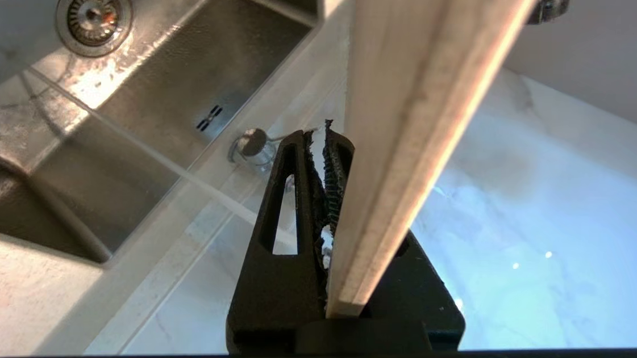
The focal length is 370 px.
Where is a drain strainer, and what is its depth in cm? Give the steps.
Position in the image: (94, 3)
Opposite edges: (55, 16), (131, 16)
Size in the image = 131 − 55 = 76 px
Physical size ≈ 10.9 cm
Depth = focal length × physical size / size in the image = 370 × 10.9 / 76 = 53.1 cm
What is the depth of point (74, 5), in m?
0.483
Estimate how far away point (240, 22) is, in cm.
64.3
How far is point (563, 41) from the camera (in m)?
0.576
